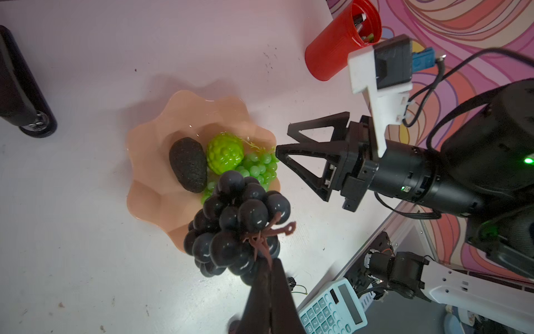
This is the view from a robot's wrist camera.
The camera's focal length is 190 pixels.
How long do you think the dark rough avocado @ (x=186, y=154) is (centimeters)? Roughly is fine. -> roughly 9 cm
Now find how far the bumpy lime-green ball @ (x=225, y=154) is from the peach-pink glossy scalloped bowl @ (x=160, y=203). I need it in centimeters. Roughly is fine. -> roughly 12 cm
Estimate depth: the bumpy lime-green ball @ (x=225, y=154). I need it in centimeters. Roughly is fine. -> roughly 31 cm
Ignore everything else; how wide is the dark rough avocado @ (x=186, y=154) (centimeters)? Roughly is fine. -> roughly 5 cm
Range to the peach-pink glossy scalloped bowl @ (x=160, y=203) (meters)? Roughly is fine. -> roughly 0.29 m
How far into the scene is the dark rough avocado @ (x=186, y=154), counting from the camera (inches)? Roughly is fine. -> roughly 12 in
